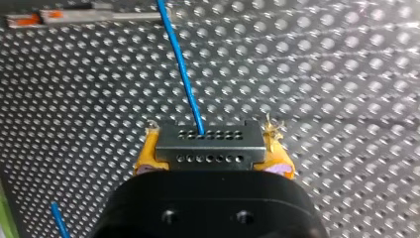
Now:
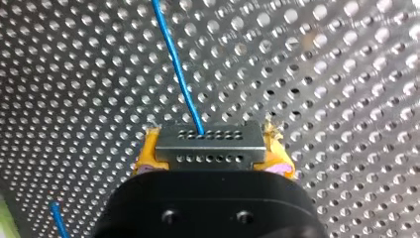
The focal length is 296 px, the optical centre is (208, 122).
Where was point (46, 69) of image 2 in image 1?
[72, 162]
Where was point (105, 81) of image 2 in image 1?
[113, 176]
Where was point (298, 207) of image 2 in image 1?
on the gripper
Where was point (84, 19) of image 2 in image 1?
[105, 137]
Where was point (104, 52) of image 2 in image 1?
[115, 159]
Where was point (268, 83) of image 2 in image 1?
hidden
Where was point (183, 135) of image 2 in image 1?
on the gripper
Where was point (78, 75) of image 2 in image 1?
[95, 169]
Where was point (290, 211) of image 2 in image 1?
on the gripper
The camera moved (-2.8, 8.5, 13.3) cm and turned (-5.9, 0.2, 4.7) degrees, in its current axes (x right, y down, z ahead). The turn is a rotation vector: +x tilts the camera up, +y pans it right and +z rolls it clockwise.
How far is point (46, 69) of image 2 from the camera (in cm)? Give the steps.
In image 1: (72, 162)
Lens distortion: small
Without the rotation = (72, 162) rotated by (5.9, -0.2, -4.7) degrees = (75, 142)
Parallax in y = 142 - 69 = 73 px
Pixels from centre = 142 - 122 = 20 px
Depth = (focal length * move down - pixels from centre * move ahead) / parallax = (296 * 8.5 - 20 * 13.3) / 73 = (2516 - 266) / 73 = 2250 / 73 = 30.8 cm
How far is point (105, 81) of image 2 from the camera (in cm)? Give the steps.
In image 1: (113, 176)
Lens distortion: small
Without the rotation = (113, 176) rotated by (5.9, -0.2, -4.7) degrees = (117, 153)
Parallax in y = 153 - 81 = 72 px
Pixels from centre = 153 - 122 = 31 px
Depth = (focal length * move down - pixels from centre * move ahead) / parallax = (296 * 8.5 - 31 * 13.3) / 72 = (2516 - 412.3) / 72 = 2103.7 / 72 = 29.2 cm
